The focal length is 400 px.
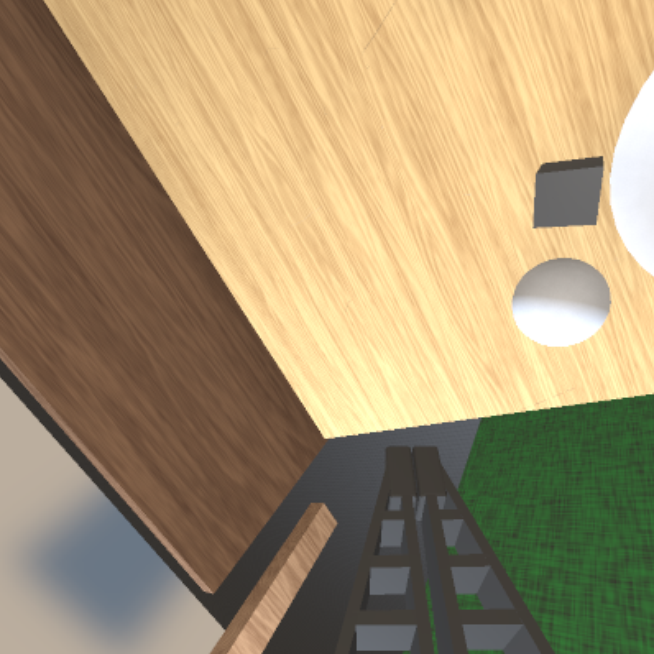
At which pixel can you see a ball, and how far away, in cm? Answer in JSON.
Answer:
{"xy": [561, 301], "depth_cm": 26.6}

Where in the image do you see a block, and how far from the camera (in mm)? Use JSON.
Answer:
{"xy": [567, 193], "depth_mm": 253}

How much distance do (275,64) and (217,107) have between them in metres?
0.079

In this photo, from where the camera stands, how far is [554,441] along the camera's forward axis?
0.804 m

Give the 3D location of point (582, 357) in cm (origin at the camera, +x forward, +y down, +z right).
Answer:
(33.6, 2.7, 22.6)

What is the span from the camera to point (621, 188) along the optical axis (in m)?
0.261

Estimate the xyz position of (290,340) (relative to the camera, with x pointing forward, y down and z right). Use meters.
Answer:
(0.513, 0.020, -0.046)

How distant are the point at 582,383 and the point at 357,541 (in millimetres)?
1976

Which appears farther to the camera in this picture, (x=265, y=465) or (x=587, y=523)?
(x=587, y=523)

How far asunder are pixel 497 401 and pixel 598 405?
61.3cm

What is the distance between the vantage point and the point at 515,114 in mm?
288

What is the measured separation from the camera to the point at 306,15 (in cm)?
33.3

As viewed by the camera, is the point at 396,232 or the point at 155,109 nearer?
the point at 396,232

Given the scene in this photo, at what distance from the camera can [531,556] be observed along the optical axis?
1.985 ft

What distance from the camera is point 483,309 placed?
363 millimetres

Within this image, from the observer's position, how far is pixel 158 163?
486mm

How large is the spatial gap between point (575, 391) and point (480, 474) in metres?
0.560

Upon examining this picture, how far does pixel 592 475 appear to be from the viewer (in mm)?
680
